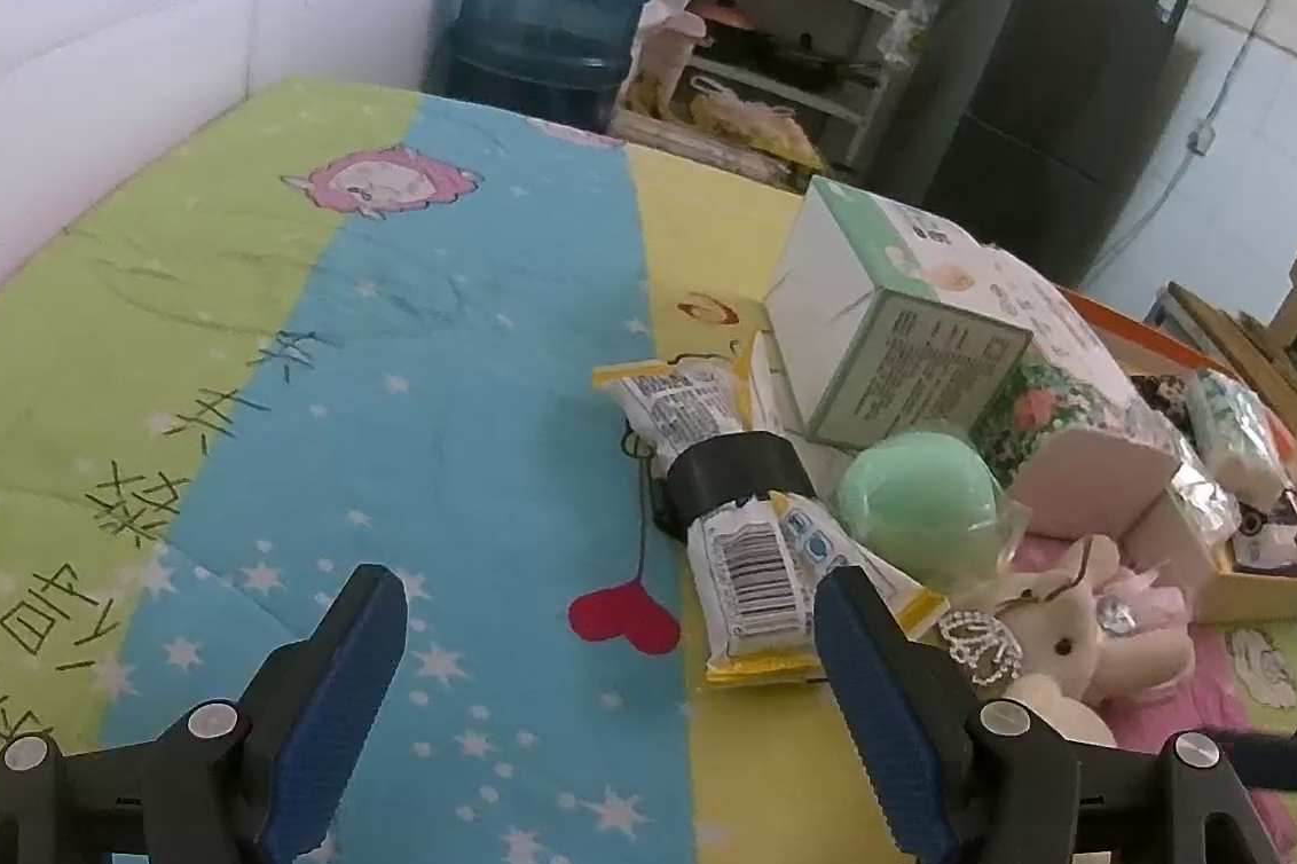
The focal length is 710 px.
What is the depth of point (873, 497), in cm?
17.4
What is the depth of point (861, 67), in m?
1.849
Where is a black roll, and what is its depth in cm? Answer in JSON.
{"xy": [731, 477], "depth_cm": 17.7}
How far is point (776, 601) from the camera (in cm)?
15.3
